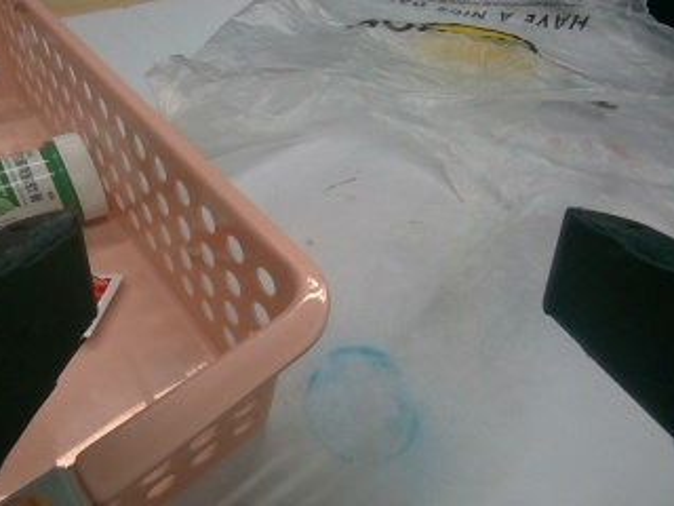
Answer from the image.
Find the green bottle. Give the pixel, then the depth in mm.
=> (24, 184), 181 mm
